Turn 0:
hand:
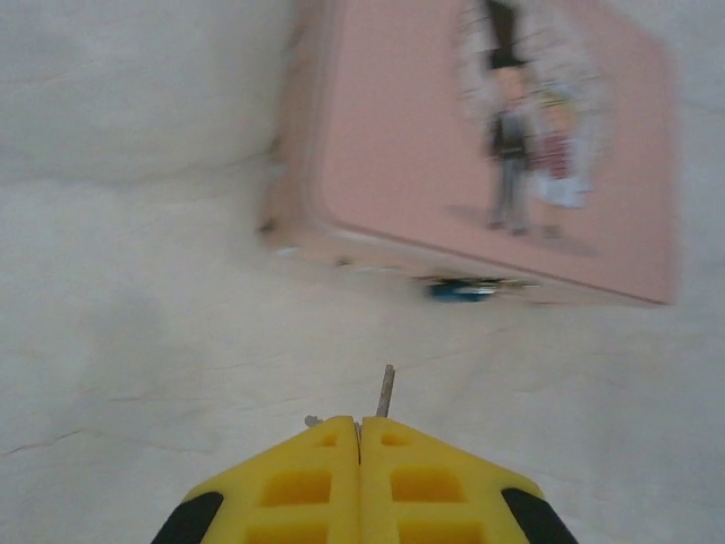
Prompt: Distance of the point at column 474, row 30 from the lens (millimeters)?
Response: 217 mm

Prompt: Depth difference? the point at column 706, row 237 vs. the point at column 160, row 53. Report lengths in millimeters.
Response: 222 mm

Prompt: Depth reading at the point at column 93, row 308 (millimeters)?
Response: 209 mm

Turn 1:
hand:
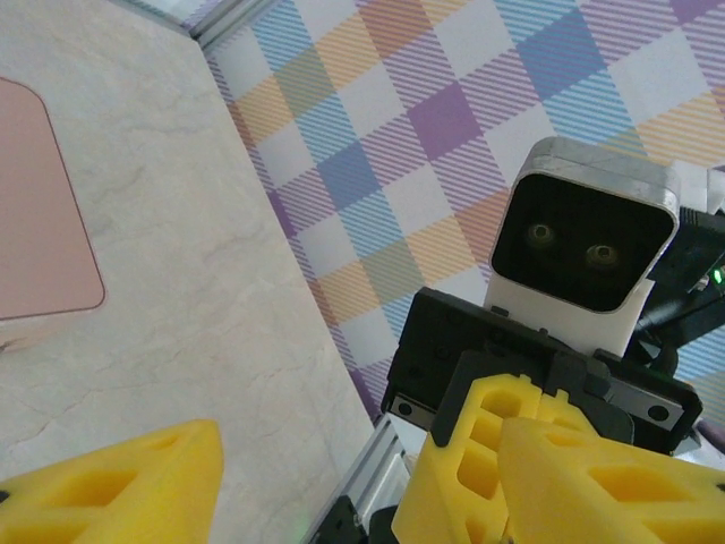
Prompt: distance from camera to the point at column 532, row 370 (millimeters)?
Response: 143 mm

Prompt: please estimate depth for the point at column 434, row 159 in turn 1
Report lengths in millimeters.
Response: 695 mm

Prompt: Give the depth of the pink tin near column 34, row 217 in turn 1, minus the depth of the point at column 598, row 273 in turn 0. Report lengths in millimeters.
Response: 44 mm

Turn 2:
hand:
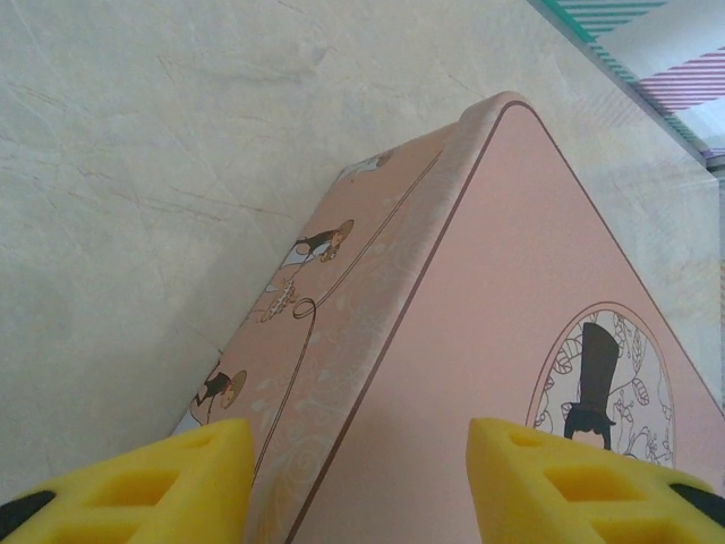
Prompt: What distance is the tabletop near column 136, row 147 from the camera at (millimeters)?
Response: 150 mm

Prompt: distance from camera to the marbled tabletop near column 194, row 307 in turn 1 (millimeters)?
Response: 495 mm

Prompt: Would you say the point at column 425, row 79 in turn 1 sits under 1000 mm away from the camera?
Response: Yes

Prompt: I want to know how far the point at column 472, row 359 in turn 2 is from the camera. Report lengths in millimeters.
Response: 112 mm

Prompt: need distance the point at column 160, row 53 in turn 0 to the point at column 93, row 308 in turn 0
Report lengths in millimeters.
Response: 137 mm

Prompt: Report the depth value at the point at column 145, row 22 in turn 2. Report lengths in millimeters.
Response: 154 mm

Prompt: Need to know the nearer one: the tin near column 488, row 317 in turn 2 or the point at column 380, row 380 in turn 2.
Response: The point at column 380, row 380 in turn 2

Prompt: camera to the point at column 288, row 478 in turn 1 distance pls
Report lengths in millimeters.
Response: 511 mm

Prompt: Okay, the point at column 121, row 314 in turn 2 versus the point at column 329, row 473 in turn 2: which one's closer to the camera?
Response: The point at column 329, row 473 in turn 2

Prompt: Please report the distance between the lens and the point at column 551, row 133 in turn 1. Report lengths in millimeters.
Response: 632 mm

